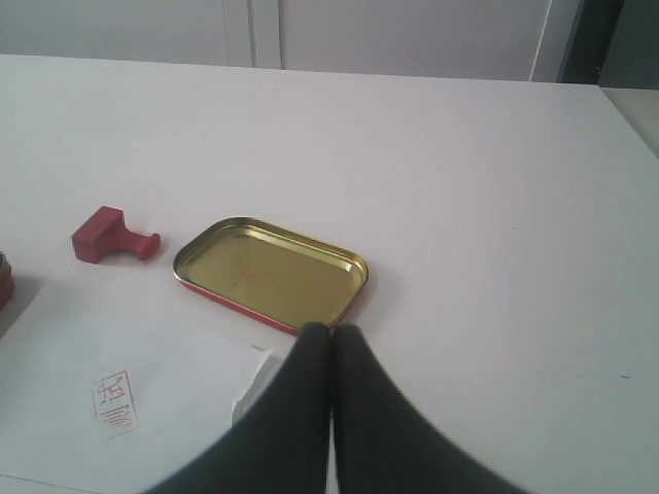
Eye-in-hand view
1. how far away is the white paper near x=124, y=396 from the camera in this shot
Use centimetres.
28.8 centimeters or so.
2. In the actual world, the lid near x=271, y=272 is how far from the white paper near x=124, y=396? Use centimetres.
Estimated: 12.6 centimeters.
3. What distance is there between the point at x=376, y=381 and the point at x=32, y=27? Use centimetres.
Roughly 111.0 centimeters in a straight line.
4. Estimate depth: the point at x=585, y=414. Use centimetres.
It's about 28.5 centimeters away.
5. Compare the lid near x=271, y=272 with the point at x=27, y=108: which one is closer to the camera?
The lid near x=271, y=272, by the look of it.
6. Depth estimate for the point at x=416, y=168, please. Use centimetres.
Depth: 49.7 centimeters.
